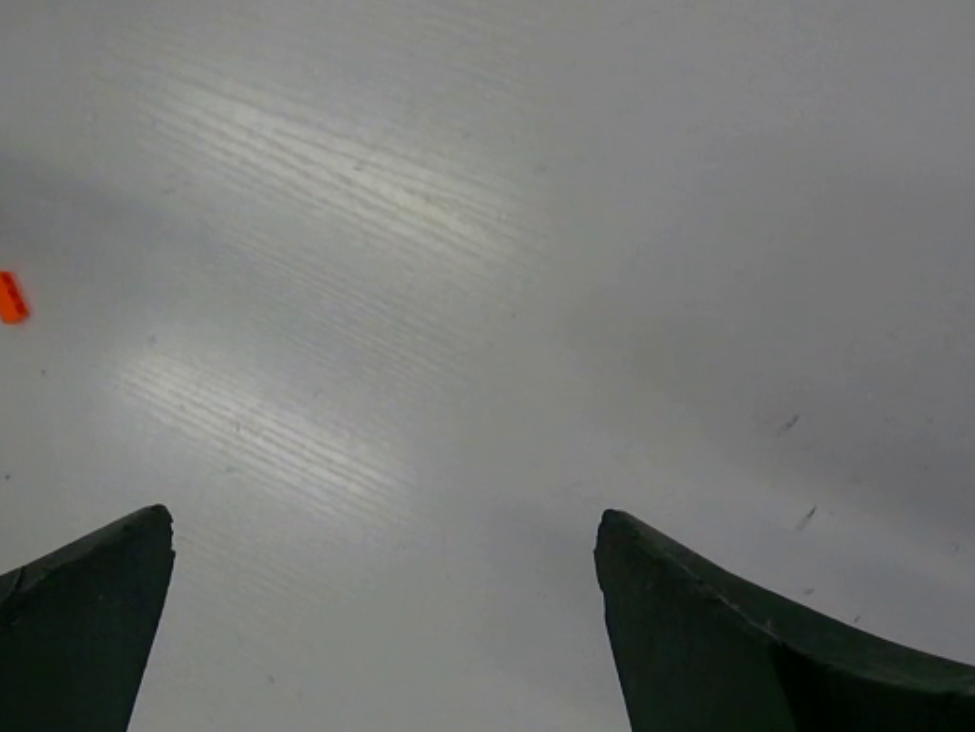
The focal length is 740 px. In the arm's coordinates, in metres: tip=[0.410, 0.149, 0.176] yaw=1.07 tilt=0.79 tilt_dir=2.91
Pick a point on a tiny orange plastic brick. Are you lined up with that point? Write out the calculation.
Tiny orange plastic brick: pixel (12, 306)
Going straight down, the gripper lands at: (503, 433)
Gap right in the image ≈ -0.234 m
Gap up in the image ≈ 0.054 m
Image right, in the arm's axes = (cos(yaw), sin(yaw)) = (cos(1.07), sin(1.07)) = (0.480, 0.877)
Image up, in the arm's axes = (-sin(yaw), cos(yaw)) = (-0.877, 0.480)
Move = gap right * image right + gap up * image up = -0.234 * (0.480, 0.877) + 0.054 * (-0.877, 0.480) = (-0.160, -0.179) m
New position = tip + move = (0.410, 0.149) + (-0.160, -0.179) = (0.250, -0.030) m
Distance to move = sqrt((-0.160)^2 + (-0.179)^2) = 0.240 m
Lined up (within 0.02 m)? 0.240 >= 0.02, so no
